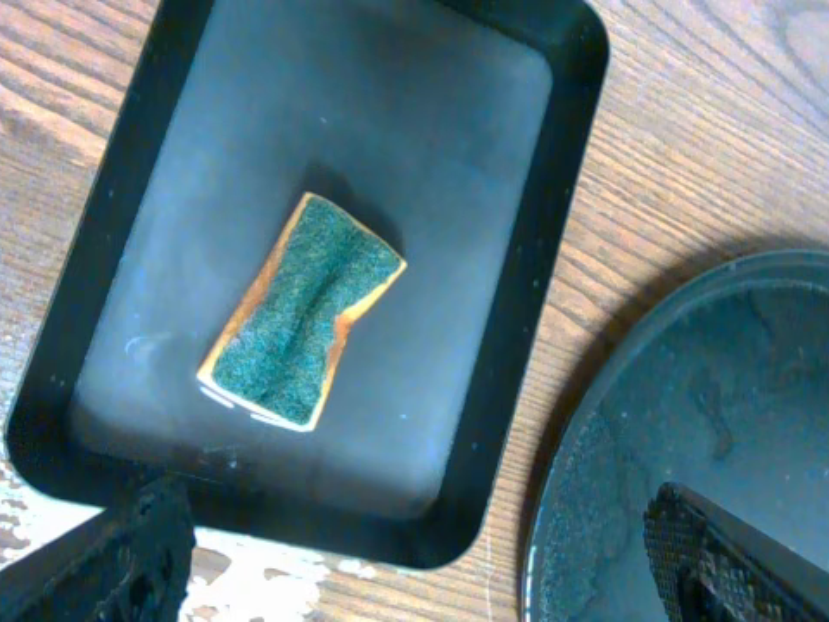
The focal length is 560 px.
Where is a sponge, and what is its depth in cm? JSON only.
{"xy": [334, 266], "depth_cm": 23.7}
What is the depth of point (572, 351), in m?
0.30
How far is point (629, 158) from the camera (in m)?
0.32
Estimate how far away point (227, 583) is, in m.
0.25
